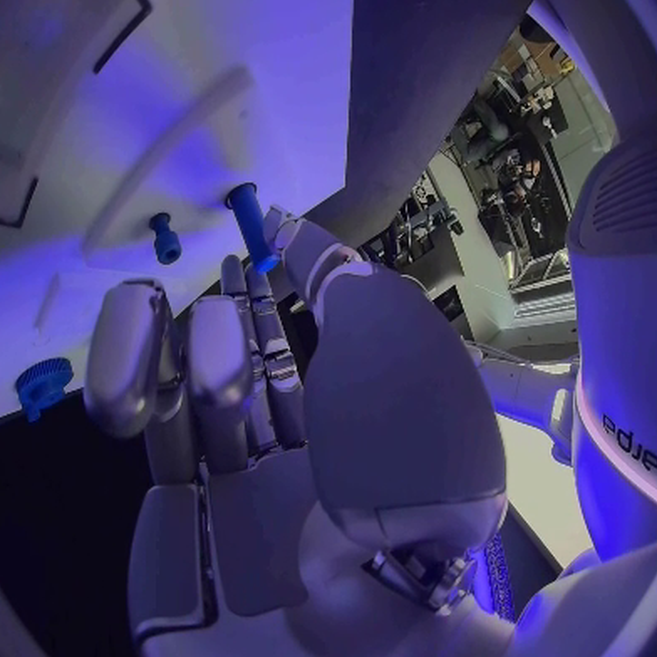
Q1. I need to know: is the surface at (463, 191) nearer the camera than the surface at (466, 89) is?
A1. No

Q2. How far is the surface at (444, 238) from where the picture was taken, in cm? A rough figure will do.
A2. Approximately 138 cm.

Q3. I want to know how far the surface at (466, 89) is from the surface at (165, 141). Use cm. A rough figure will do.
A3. They're about 25 cm apart.

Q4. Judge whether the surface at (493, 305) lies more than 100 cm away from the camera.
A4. Yes

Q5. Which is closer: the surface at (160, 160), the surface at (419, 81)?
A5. Pretty sure it's the surface at (160, 160).

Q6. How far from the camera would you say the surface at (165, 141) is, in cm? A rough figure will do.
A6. 6 cm or so.

